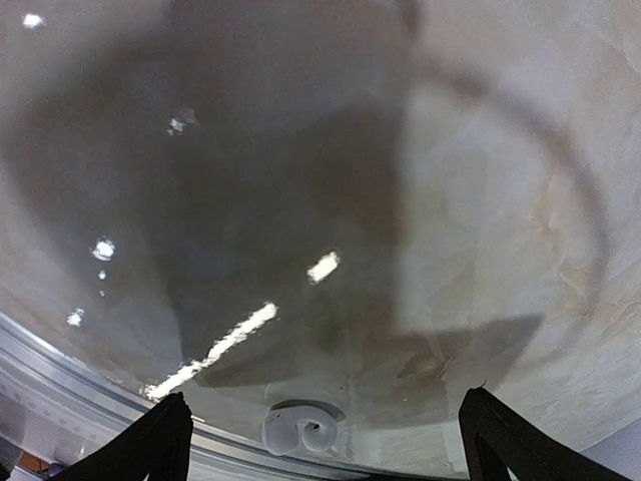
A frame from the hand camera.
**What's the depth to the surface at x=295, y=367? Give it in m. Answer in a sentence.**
The surface at x=295, y=367 has a depth from the camera of 0.093 metres.

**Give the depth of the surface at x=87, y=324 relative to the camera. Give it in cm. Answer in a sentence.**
In this image, the depth of the surface at x=87, y=324 is roughly 8.3 centimetres.

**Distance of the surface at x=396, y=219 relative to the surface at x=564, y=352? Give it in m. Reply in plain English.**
Straight-line distance, the surface at x=564, y=352 to the surface at x=396, y=219: 0.093 metres.

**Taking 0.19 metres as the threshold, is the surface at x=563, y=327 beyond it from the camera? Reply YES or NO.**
NO

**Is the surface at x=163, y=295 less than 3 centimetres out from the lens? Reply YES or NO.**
NO

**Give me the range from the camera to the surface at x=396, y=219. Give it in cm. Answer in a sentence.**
The range from the camera to the surface at x=396, y=219 is 6.1 centimetres.

